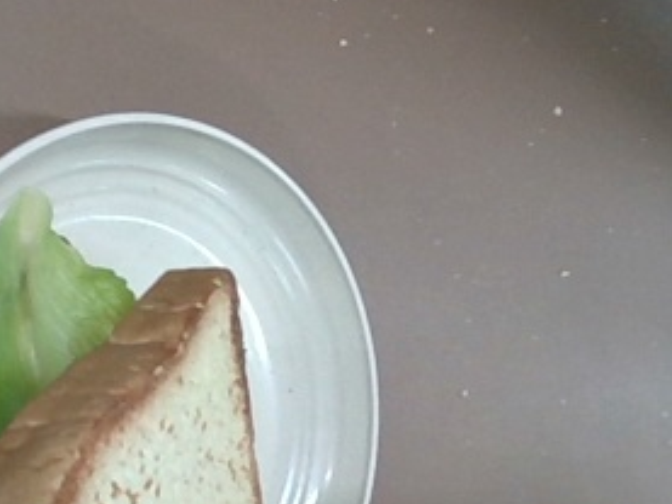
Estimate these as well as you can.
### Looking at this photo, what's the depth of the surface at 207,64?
About 33.0 centimeters.

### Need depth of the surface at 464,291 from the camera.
About 44.8 centimeters.

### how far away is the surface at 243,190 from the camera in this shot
About 31.5 centimeters.

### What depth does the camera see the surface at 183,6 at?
About 32.3 centimeters.

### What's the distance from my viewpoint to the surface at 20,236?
About 22.8 centimeters.

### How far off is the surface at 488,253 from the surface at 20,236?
About 28.0 centimeters.

